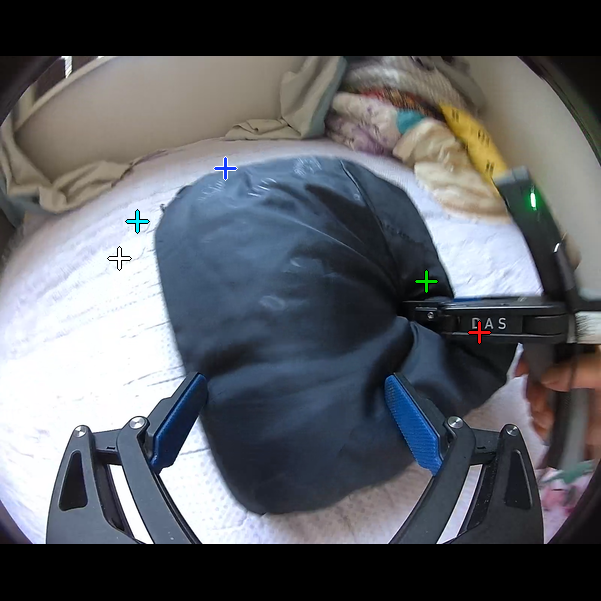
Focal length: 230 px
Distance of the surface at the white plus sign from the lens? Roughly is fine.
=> Approx. 29 centimeters
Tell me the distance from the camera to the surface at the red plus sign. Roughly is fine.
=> Approx. 10 centimeters
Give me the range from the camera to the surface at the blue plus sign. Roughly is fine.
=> Approx. 45 centimeters
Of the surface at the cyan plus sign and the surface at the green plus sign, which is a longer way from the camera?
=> The surface at the cyan plus sign
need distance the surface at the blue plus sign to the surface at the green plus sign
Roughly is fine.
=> Approx. 50 centimeters
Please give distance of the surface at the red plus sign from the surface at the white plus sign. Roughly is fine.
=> Approx. 45 centimeters
